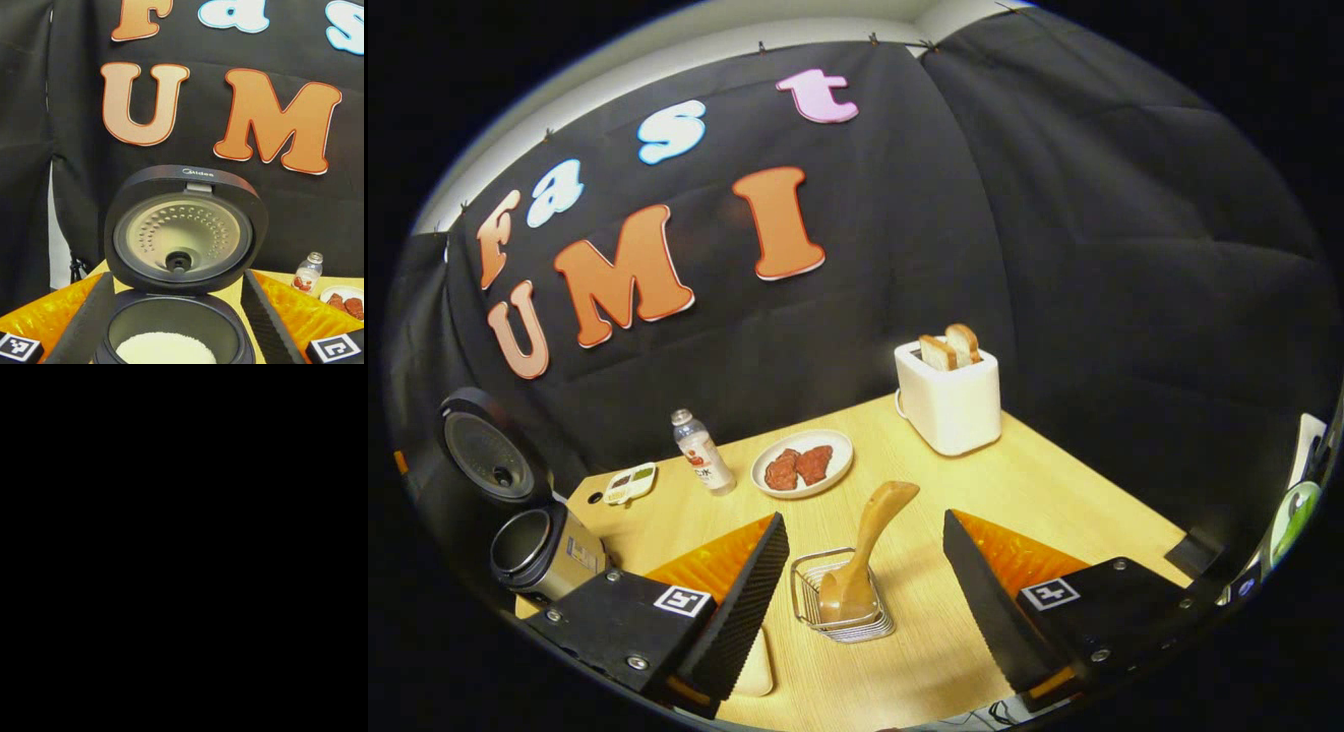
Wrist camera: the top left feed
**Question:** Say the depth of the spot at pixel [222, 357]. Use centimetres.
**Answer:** ~35.6 centimetres

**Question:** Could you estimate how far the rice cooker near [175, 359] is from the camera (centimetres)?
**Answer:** ~37.9 centimetres

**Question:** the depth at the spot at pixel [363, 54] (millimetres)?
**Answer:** ~648 millimetres

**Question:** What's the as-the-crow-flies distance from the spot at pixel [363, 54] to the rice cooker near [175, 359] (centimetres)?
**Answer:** ~105.5 centimetres

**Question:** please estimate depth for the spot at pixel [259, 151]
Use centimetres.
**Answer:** ~79.5 centimetres

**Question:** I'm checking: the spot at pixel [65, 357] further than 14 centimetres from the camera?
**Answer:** no

